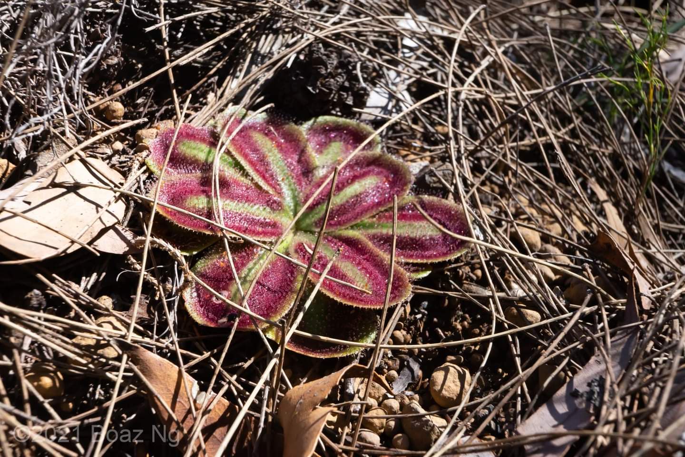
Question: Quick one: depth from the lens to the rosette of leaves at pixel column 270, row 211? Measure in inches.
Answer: Roughly 7.1 in from the viewpoint.

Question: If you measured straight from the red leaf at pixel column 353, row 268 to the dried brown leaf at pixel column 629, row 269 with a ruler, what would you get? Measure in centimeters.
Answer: Roughly 6.9 cm in a straight line.

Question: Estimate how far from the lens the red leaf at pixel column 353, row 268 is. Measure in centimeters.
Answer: I'd say 17.0 cm.

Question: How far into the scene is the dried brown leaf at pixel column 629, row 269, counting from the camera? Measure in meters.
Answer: I'd estimate 0.168 m.

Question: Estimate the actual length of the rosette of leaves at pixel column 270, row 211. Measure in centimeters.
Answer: Roughly 8.4 cm.

